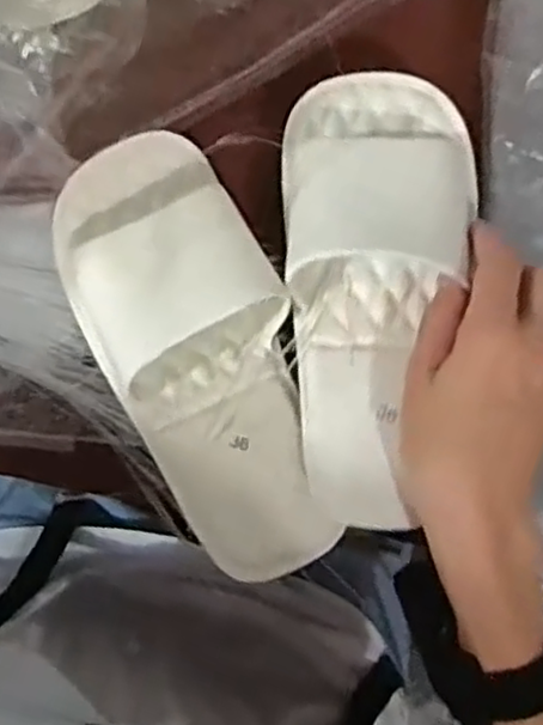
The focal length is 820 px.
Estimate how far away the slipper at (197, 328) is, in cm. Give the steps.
Opposite edges: (94, 154), (322, 555)
True size parallel to the image plane: about 23.6 cm
Size in pixels = sqrt((322 - 94)^2 + (555 - 154)^2) = 461 px
Distance from the camera = focal length * true size / size in pixels = 820 * 23.6 / 461 = 42.0 cm
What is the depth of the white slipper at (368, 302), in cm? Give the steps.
Opposite edges: (379, 73), (379, 529)
True size parallel to the image plane: about 23.6 cm
Size in pixels = 529 - 73 = 456 px
Distance from the camera = focal length * true size / size in pixels = 820 * 23.6 / 456 = 42.4 cm
